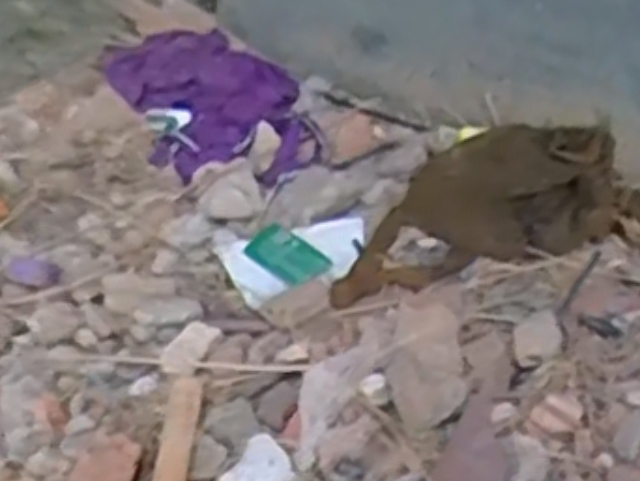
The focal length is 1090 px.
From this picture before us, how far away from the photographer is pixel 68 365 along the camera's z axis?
1.12 m

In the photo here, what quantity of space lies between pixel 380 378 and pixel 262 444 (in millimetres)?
135

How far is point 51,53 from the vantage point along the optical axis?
1496mm

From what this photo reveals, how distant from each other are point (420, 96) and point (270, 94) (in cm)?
19.3

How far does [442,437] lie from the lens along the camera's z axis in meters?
1.02

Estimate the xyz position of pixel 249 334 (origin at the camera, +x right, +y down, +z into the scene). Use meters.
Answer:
(-0.073, 0.098, 1.152)

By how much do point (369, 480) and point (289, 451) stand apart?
83mm

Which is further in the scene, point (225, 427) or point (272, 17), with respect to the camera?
point (272, 17)

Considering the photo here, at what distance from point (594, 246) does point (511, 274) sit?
100 mm

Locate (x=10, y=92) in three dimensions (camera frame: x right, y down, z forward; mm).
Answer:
(-390, -185, 1462)

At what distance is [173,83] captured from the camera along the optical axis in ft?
4.72

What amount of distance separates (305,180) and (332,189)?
5.4 centimetres

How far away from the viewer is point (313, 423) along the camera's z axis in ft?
3.39

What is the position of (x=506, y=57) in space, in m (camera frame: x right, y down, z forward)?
(0.207, -0.203, 1.215)

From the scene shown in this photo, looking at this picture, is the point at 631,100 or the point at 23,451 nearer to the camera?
the point at 23,451

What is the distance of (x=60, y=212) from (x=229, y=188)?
0.20 meters

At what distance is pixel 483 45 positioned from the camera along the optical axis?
4.050ft

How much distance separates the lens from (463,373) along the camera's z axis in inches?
41.20

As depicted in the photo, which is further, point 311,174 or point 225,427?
point 311,174

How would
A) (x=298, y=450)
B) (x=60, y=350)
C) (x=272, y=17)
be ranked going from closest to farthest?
(x=298, y=450), (x=60, y=350), (x=272, y=17)

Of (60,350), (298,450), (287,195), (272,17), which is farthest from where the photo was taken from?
(272,17)

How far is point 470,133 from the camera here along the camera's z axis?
1271 millimetres

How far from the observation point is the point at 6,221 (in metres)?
1.26
